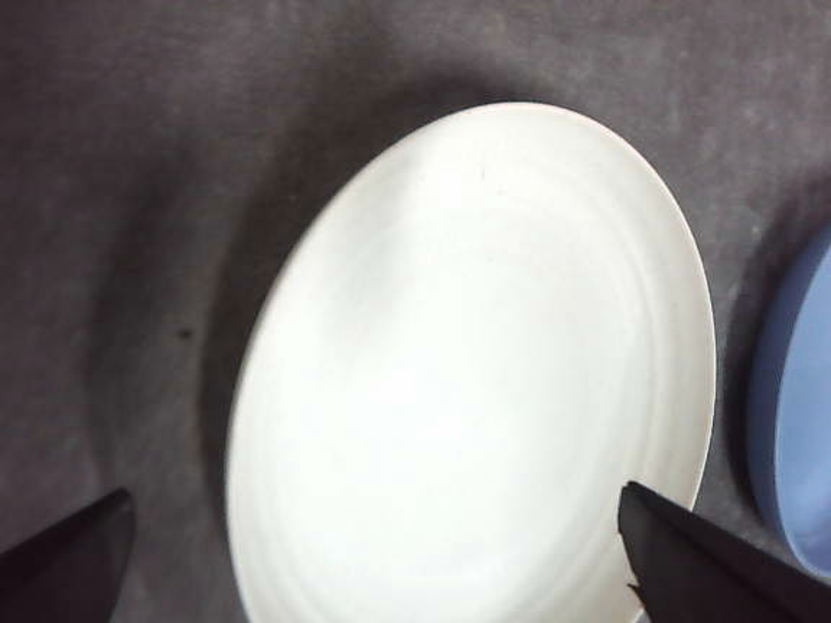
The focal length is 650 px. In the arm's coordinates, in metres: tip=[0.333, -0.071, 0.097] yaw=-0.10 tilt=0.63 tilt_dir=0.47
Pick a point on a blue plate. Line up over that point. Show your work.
Blue plate: at (778, 491)
Where the gripper would land: (260, 449)
Error right in the picture: about 0.252 m
Error up in the picture: about -0.045 m
Picture right, in the arm's axes = (cos(yaw), sin(yaw)) = (cos(-0.10), sin(-0.10)) = (0.995, -0.100)
Picture up, in the arm's axes = (-sin(yaw), cos(yaw)) = (0.100, 0.995)
Move = error right * picture right + error up * picture up = 0.252 * (0.995, -0.100) + (-0.045) * (0.100, 0.995) = (0.246, -0.070) m
Target = tip + move = (0.333, -0.071) + (0.246, -0.070) = (0.579, -0.141) m
Distance to move = sqrt(0.246^2 + (-0.070)^2) = 0.256 m
Lined up already (within 0.02 m)? 0.256 >= 0.02, so no
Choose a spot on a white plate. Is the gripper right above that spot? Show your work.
White plate: at (482, 349)
Where the gripper would land: (260, 449)
Error right in the picture: about 0.088 m
Error up in the picture: about 0.025 m
Picture right, in the arm's axes = (cos(yaw), sin(yaw)) = (cos(-0.10), sin(-0.10)) = (0.995, -0.100)
Picture up, in the arm's axes = (-sin(yaw), cos(yaw)) = (0.100, 0.995)
Move = error right * picture right + error up * picture up = 0.088 * (0.995, -0.100) + 0.025 * (0.100, 0.995) = (0.090, 0.016) m
Target = tip + move = (0.333, -0.071) + (0.090, 0.016) = (0.423, -0.055) m
Distance to move = sqrt(0.090^2 + 0.016^2) = 0.091 m
Lined up (within 0.02 m)? 0.091 >= 0.02, so no
